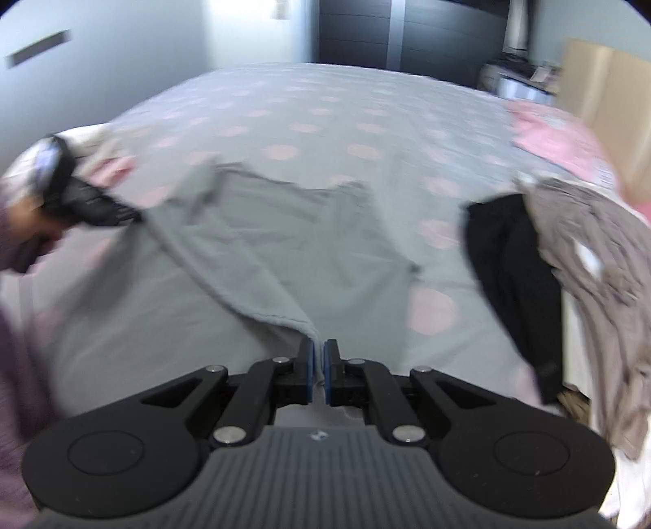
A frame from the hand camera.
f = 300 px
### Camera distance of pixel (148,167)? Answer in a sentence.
The depth is 0.58 m.

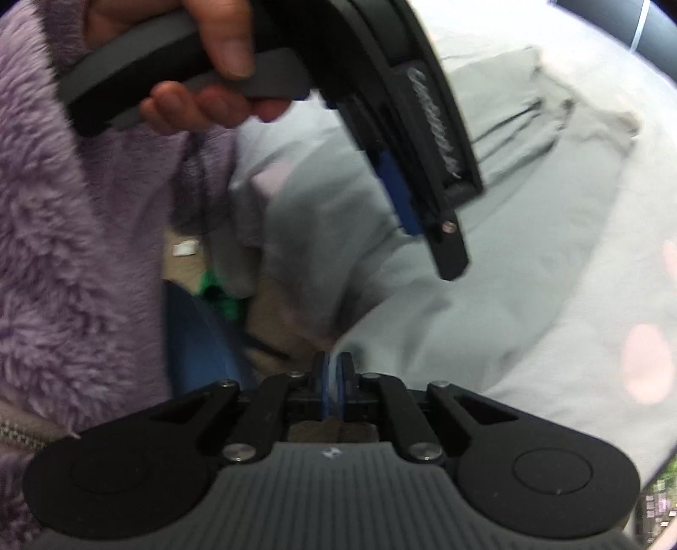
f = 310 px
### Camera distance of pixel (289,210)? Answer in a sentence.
The depth is 0.26 m.

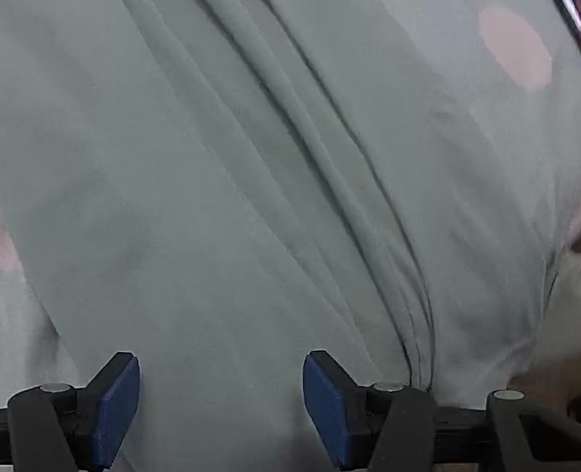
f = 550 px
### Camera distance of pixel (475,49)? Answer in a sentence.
The depth is 0.33 m.

